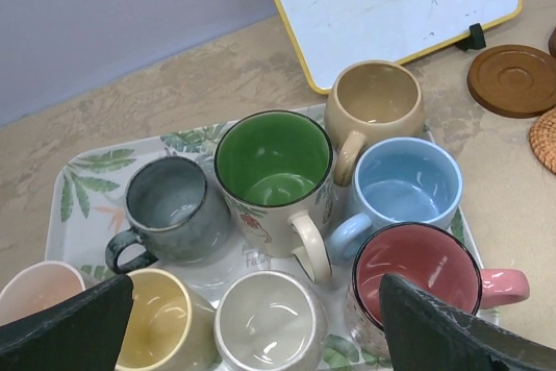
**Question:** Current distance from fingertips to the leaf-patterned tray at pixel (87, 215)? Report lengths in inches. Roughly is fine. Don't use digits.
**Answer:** sixteen inches

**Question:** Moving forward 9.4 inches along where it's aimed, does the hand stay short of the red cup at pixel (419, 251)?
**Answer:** no

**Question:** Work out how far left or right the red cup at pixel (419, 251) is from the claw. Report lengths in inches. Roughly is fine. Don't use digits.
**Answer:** right five inches

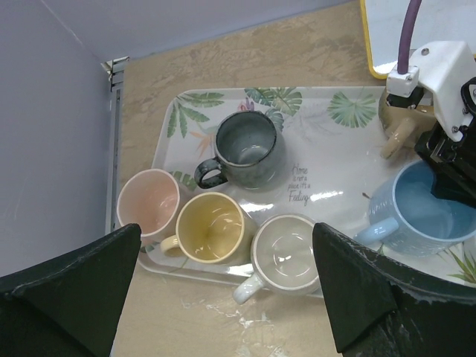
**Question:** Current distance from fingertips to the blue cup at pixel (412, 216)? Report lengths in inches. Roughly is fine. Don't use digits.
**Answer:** twelve inches

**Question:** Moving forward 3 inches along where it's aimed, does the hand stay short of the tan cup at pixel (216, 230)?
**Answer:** yes

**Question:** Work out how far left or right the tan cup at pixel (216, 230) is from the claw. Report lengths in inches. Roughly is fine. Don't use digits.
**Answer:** left one inch

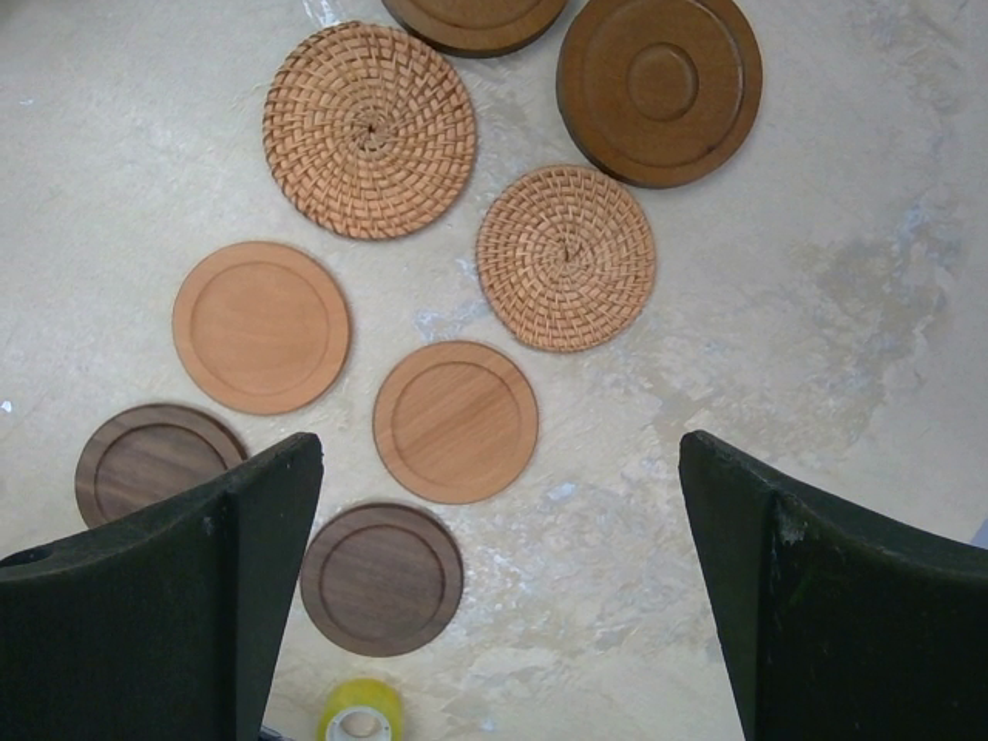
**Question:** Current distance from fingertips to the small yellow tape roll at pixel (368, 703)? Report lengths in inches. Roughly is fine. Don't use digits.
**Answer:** ten inches

